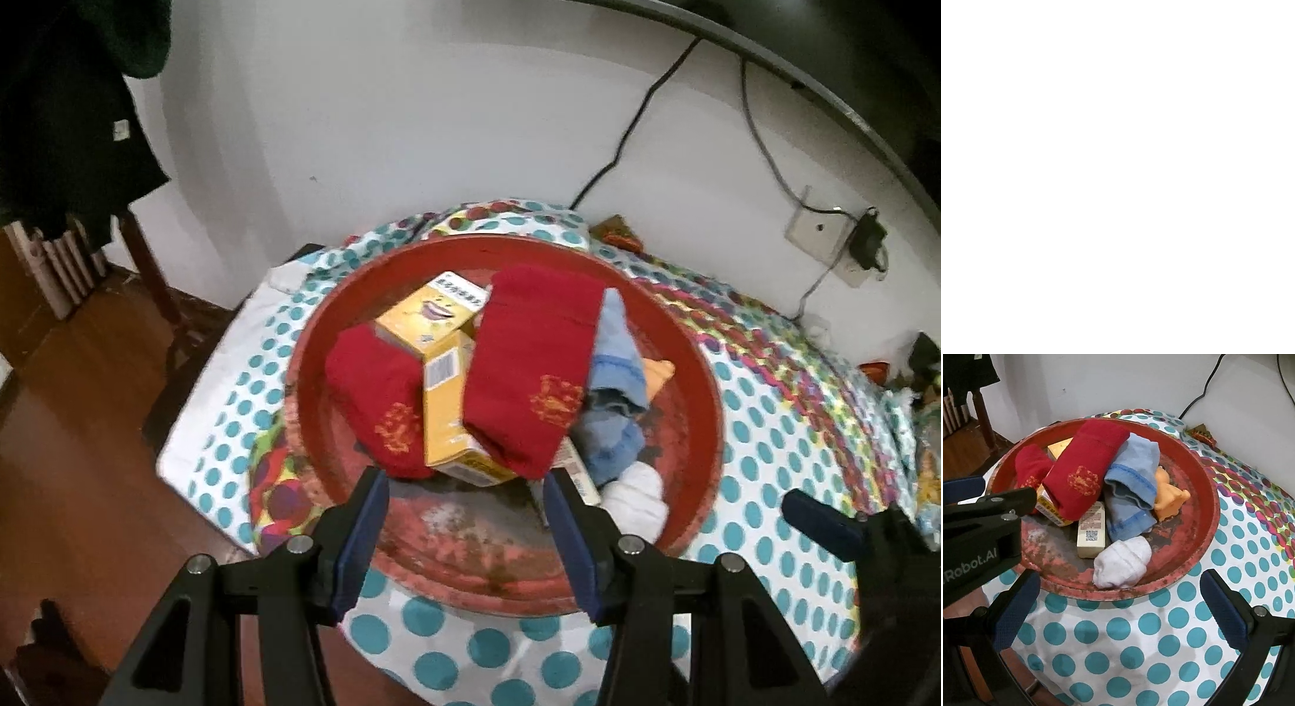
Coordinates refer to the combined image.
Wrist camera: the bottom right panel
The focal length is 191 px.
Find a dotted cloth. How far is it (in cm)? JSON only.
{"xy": [1152, 646], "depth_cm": 16.2}
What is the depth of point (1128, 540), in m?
0.203
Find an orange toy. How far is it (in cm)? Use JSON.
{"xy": [1170, 496], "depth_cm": 22.2}
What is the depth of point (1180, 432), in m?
0.386
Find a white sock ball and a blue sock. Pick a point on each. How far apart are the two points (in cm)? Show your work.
White sock ball: pixel (1122, 564), depth ≈ 17.6 cm
Blue sock: pixel (1133, 488), depth ≈ 18.9 cm
Difference in the image plane ≈ 7.4 cm
Depth difference = 18.9 − 17.6 = 1.3 cm
Straight-line distance = √(difference in the image plane² + depth difference²) = √(7.4² + 1.3²) = 7.5 cm
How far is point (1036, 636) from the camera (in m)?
0.155
